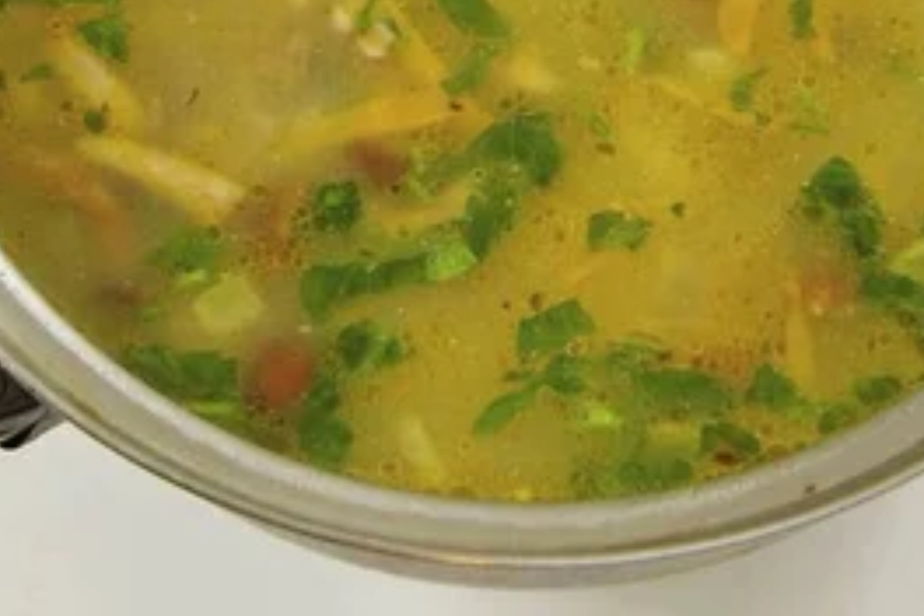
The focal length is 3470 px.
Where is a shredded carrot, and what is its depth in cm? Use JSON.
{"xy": [365, 124], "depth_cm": 56.2}
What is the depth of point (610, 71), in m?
0.56
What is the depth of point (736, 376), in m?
0.55
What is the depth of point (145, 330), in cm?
55.6
